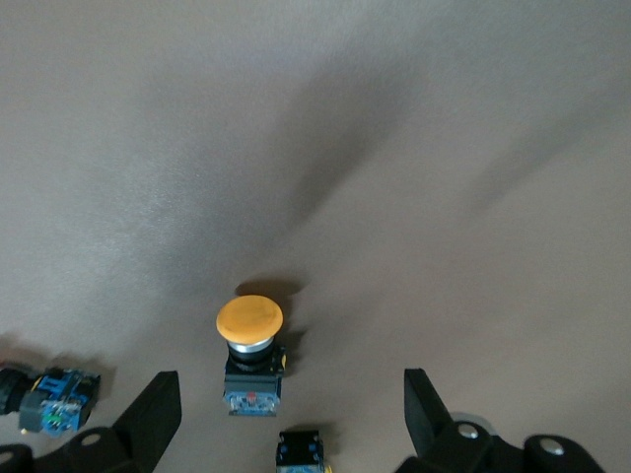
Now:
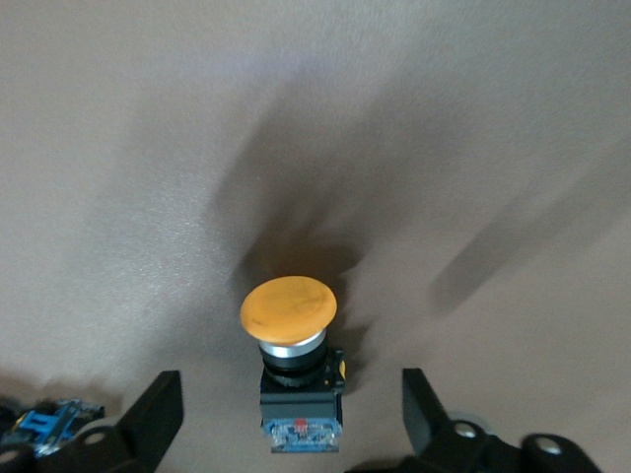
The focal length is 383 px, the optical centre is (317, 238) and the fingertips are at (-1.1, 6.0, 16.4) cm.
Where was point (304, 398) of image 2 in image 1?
[255, 379]
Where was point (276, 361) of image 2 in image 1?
[238, 354]
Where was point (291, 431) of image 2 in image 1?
[244, 400]
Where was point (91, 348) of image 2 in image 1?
[96, 332]
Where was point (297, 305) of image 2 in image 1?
[255, 319]
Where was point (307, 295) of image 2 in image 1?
[263, 311]
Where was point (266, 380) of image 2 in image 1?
[230, 366]
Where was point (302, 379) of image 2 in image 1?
[255, 366]
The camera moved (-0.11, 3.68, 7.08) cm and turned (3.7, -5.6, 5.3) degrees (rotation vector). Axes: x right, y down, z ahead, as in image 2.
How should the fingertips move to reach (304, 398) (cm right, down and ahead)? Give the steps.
Same point in image 1: (255, 379)
Lens distortion: small
Corrected for the turn = (255, 379) rotated by (-3.7, 5.6, -5.3) degrees = (306, 410)
Shift in y = 410 - 398 = 12 px
Pixels from centre = 410 - 238 = 172 px
Depth = (focal length · move down - pixels from centre · move ahead) / shift = (383 · 3.68 - 172 · 7.08) / 12 = (1409.44 - 1217.76) / 12 = 191.68 / 12 = 16.0 cm
Right of the camera = (x - centre x) · depth / focal length = (304 - 317) · 16.0 / 383 = -0.5 cm
Down from the camera = (y - centre y) · depth / focal length = (398 - 238) · 16.0 / 383 = 6.7 cm
From the fingertips = (right, down, depth) - fingertips = (-0.5, 6.7, 16.0) - (-1.1, 6.0, 16.4) = (0.6, 0.7, -0.4) cm
Between the fingers? yes
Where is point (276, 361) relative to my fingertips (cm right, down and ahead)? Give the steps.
Same point in image 1: (238, 354)
Lens distortion: small
Corrected for the turn = (238, 354) rotated by (-3.7, 5.6, -5.3) degrees = (287, 385)
Shift in y = 385 - 361 = 24 px
Pixels from centre = 385 - 238 = 147 px
Depth = (focal length · move down - pixels from centre · move ahead) / shift = (383 · 3.68 - 147 · 7.08) / 24 = (1409.44 - 1040.76) / 24 = 368.68 / 24 = 15.4 cm
Right of the camera = (x - centre x) · depth / focal length = (276 - 317) · 15.4 / 383 = -1.6 cm
Down from the camera = (y - centre y) · depth / focal length = (361 - 238) · 15.4 / 383 = 4.9 cm
From the fingertips = (right, down, depth) - fingertips = (-1.6, 4.9, 15.4) - (-1.1, 6.0, 16.4) = (-0.5, -1.1, -1.0) cm
Between the fingers? maybe
